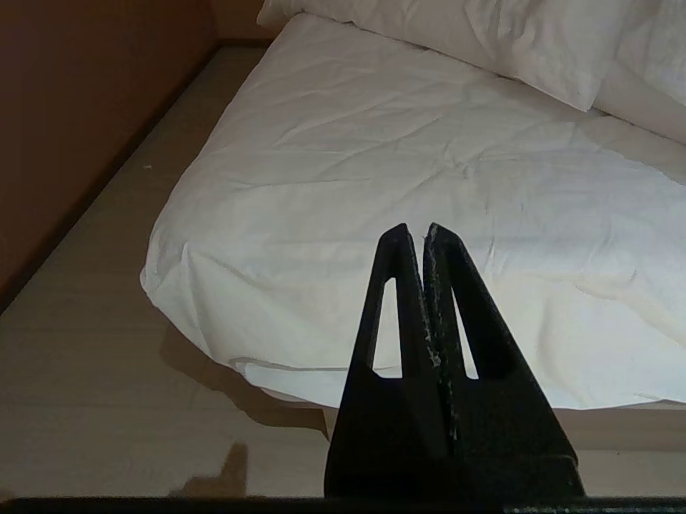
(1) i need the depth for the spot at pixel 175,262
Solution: 0.556 m
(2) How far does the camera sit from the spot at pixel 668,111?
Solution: 0.545 m
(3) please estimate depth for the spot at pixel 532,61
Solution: 0.634 m
